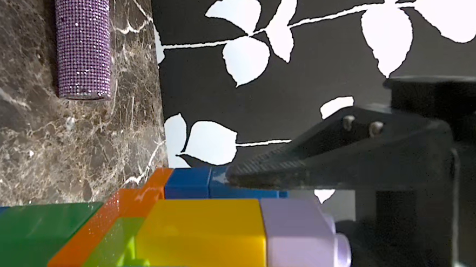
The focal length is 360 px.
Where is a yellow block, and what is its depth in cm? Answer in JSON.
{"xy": [199, 234], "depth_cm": 10.4}
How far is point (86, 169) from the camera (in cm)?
29.9
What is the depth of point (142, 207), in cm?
12.8
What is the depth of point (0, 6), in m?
0.210
